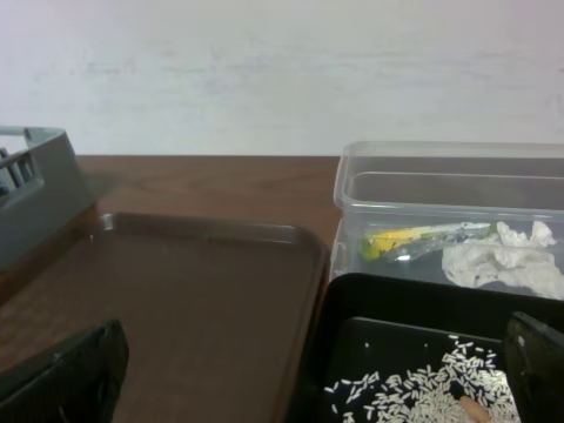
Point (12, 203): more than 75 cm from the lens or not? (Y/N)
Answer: N.
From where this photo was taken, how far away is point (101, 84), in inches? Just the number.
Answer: 24.5
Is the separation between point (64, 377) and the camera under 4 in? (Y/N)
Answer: Y.
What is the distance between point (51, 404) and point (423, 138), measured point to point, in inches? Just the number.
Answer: 22.9
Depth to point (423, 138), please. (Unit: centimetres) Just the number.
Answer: 57.3
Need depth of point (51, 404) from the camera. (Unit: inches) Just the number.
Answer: 2.9
